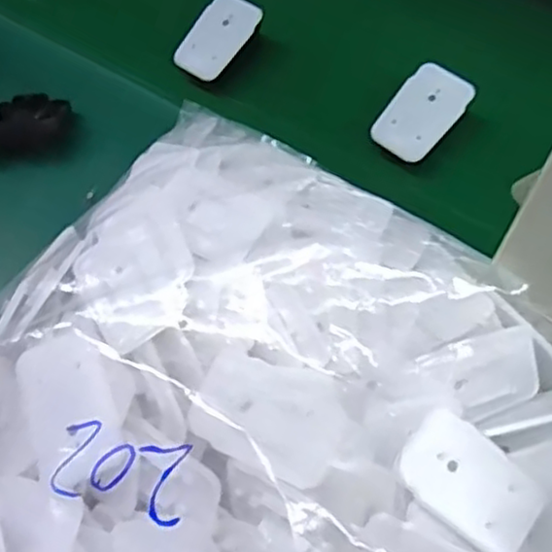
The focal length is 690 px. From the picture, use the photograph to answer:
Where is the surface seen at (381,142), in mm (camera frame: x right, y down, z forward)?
(73, -94, 480)

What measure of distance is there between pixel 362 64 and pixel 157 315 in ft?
1.566

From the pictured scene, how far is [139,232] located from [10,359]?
0.297 ft

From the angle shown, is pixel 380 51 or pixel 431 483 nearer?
pixel 431 483

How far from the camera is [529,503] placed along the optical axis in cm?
34.3

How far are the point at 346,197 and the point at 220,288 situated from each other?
10.3 centimetres

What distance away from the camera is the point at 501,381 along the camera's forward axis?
0.377m

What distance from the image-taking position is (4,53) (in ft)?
1.969

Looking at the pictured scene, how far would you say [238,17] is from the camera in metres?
0.510

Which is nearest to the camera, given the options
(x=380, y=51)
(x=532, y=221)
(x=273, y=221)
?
(x=532, y=221)

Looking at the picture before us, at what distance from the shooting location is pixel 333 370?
0.350 meters

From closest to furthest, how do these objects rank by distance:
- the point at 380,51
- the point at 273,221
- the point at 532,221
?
the point at 532,221 → the point at 273,221 → the point at 380,51

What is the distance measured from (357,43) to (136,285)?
0.467m

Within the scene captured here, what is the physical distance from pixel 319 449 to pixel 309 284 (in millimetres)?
77

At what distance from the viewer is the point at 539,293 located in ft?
1.196

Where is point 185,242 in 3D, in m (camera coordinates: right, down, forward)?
(-0.048, -0.018, 0.363)

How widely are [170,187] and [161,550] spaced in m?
0.186

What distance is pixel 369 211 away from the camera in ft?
1.282

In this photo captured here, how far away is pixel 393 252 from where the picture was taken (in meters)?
0.379

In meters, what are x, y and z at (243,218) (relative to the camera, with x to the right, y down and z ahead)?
(-0.018, -0.032, 0.372)

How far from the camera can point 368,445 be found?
1.113 ft
